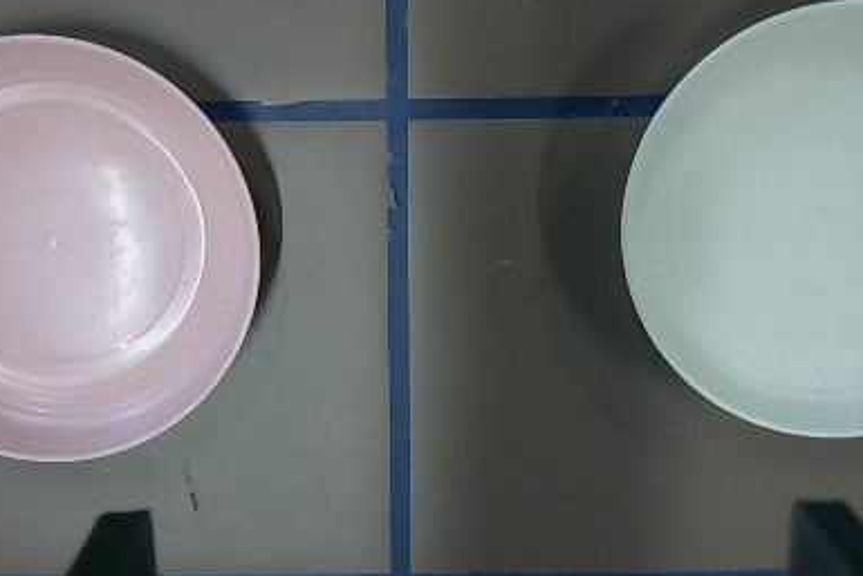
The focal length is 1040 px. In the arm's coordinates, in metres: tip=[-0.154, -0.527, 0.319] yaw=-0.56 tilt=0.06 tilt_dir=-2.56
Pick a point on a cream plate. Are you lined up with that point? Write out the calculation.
Cream plate: pixel (850, 196)
Where the gripper would land: (429, 165)
Gap right in the picture ≈ 0.195 m
Gap up in the picture ≈ -0.014 m
Picture right, in the arm's axes = (cos(yaw), sin(yaw)) = (cos(-0.56), sin(-0.56)) = (0.847, -0.531)
Picture up, in the arm's axes = (-sin(yaw), cos(yaw)) = (0.531, 0.847)
Move = gap right × picture right + gap up × picture up = 0.195 × (0.847, -0.531) + (-0.014) × (0.531, 0.847) = (0.158, -0.115) m
New position = tip + move = (-0.154, -0.527) + (0.158, -0.115) = (0.004, -0.642) m
Distance to move = √(0.158² + (-0.115)²) = 0.195 m
Lined up (within 0.02 m)? 0.195 ≥ 0.02, so no
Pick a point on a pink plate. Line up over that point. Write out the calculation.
Pink plate: pixel (43, 236)
Where the gripper would land: (429, 165)
Gap right in the picture ≈ -0.185 m
Gap up in the picture ≈ -0.034 m
Picture right, in the arm's axes = (cos(yaw), sin(yaw)) = (cos(-0.56), sin(-0.56)) = (0.847, -0.531)
Picture up, in the arm's axes = (-sin(yaw), cos(yaw)) = (0.531, 0.847)
Move = gap right × picture right + gap up × picture up = -0.185 × (0.847, -0.531) + (-0.034) × (0.531, 0.847) = (-0.175, 0.069) m
New position = tip + move = (-0.154, -0.527) + (-0.175, 0.069) = (-0.329, -0.458) m
Distance to move = √((-0.175)² + 0.069²) = 0.188 m
Lined up before the move (within 0.02 m)? 0.188 ≥ 0.02, so no
